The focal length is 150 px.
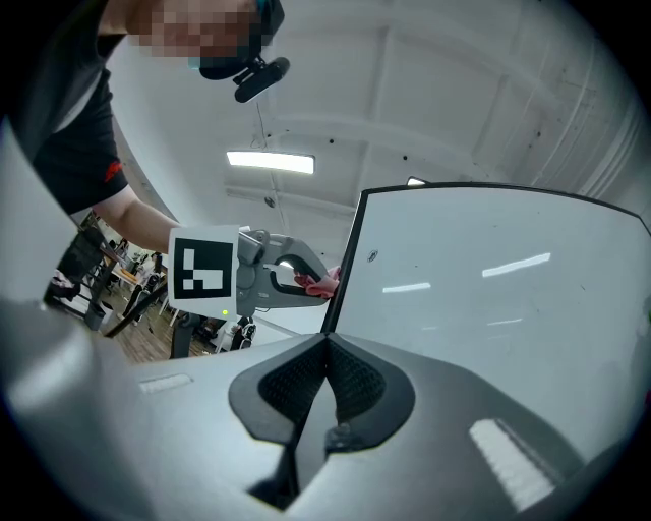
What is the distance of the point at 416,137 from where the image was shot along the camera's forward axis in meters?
1.603

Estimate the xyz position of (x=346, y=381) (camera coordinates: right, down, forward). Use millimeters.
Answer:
(13, 76, 80)

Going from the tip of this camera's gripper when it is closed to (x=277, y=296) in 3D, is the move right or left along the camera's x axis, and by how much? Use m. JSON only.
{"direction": "left", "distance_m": 0.052}

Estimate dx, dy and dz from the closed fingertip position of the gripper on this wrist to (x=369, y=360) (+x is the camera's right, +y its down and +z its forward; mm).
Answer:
(31, 2, -34)

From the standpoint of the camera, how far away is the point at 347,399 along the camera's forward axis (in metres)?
0.075

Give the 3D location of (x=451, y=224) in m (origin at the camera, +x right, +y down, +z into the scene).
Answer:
(0.227, -0.062, 0.229)

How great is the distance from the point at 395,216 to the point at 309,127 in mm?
2469

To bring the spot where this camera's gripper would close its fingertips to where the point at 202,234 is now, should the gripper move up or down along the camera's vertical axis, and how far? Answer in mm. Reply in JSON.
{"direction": "up", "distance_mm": 73}

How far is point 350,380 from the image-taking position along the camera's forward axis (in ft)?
0.254

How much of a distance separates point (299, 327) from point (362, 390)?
15.569 ft

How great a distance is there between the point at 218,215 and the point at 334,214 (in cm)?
283.7

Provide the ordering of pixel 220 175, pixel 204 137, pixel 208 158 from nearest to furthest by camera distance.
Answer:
pixel 204 137 < pixel 208 158 < pixel 220 175

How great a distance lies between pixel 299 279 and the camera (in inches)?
8.54

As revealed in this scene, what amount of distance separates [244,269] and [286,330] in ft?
15.644

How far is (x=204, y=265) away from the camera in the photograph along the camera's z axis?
11.0cm

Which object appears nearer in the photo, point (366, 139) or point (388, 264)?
point (388, 264)

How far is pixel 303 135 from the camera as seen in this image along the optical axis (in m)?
1.991

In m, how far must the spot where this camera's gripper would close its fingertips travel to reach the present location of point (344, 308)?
0.122

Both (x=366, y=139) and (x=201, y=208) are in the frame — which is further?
(x=201, y=208)

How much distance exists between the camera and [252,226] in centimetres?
402.7

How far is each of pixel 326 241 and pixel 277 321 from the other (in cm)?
284.1

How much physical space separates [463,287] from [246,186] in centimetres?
377.9

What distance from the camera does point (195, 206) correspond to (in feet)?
8.787

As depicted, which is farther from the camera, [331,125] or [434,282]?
[331,125]

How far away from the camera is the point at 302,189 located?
9.231 feet

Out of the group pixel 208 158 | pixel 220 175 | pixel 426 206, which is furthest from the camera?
pixel 220 175

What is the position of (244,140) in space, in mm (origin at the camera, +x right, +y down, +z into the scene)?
(-1427, -2076, 2132)
